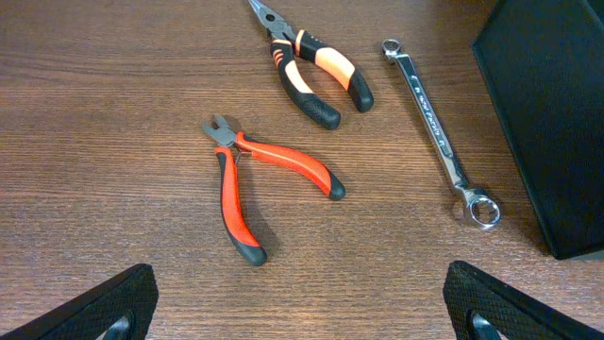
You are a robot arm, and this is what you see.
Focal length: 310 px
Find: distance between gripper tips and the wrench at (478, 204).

Around 5.9 inches

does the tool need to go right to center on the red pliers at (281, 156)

No

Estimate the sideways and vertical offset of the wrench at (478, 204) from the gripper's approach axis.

Right 4.4 inches, down 1.3 inches

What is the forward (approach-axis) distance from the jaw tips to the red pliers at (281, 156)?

Around 4.5 inches

